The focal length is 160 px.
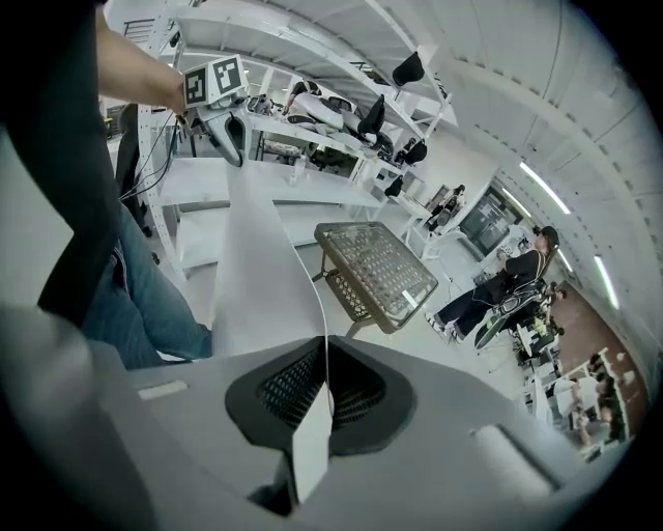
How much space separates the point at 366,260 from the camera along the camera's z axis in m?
0.746

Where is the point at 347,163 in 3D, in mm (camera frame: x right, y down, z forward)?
(263, -1335, 1965)

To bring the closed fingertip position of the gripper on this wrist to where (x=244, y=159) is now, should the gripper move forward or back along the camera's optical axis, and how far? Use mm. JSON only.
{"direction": "forward", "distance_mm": 143}

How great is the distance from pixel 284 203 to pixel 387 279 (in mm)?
1442

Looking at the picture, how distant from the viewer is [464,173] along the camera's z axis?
10.326ft

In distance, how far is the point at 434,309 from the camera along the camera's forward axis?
175.7 centimetres

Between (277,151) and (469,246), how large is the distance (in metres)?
6.522

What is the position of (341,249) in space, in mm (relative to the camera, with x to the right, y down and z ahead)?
(60, -50, 733)

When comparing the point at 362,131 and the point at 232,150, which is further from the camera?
the point at 362,131

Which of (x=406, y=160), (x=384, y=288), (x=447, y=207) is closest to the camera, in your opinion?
(x=384, y=288)

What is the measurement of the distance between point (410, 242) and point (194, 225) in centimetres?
218.7

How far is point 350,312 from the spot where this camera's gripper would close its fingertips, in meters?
0.871

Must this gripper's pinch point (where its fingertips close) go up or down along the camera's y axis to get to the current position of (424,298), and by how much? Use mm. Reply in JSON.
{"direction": "down", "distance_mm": 142}

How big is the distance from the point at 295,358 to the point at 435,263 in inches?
130.63

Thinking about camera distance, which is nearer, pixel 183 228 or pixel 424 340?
pixel 183 228

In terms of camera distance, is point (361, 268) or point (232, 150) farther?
point (361, 268)

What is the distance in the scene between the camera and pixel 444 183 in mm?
3589

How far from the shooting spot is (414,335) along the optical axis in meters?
1.369

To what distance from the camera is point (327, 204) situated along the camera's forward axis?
2.096m

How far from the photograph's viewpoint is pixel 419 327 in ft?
4.798

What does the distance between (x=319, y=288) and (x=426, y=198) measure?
4556 mm

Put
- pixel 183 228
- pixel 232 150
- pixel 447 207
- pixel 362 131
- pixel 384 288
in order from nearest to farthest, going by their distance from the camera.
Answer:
1. pixel 232 150
2. pixel 384 288
3. pixel 362 131
4. pixel 183 228
5. pixel 447 207

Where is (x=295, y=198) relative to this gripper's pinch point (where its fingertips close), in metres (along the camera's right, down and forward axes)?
(-0.215, -0.470, 0.909)

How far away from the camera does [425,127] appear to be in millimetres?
3351

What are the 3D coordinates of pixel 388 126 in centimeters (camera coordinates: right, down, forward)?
(67.1, -148.7, 136.7)

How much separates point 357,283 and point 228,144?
0.602 meters

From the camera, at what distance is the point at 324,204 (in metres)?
2.064
